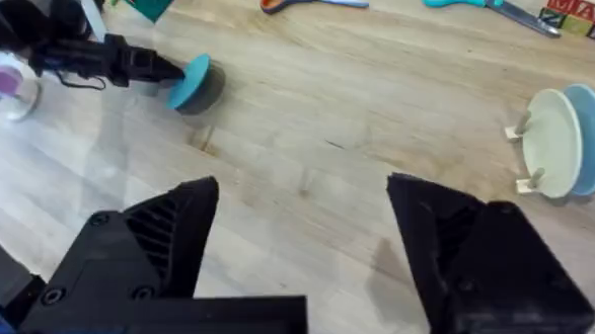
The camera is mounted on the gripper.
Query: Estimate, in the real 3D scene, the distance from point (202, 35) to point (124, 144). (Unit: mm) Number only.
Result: 249
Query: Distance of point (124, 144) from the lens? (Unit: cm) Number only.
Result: 68.6
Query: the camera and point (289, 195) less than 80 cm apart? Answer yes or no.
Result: Yes
